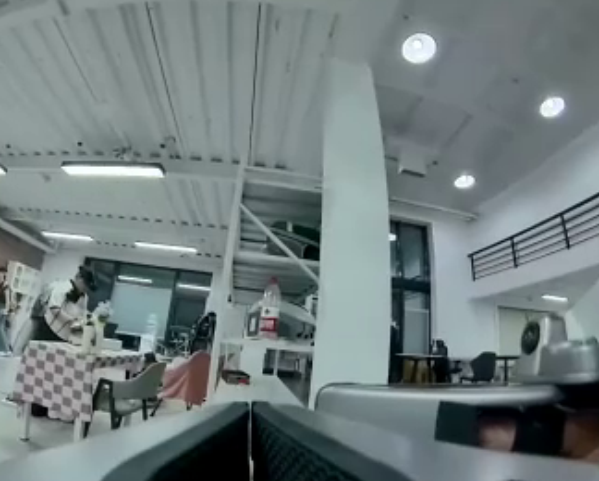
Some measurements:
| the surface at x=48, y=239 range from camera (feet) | 13.3 |
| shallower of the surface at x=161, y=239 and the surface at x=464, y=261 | surface at x=161, y=239 |
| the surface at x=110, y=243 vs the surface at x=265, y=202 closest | surface at x=265, y=202 |
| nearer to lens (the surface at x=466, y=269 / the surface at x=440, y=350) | surface at x=440, y=350 |
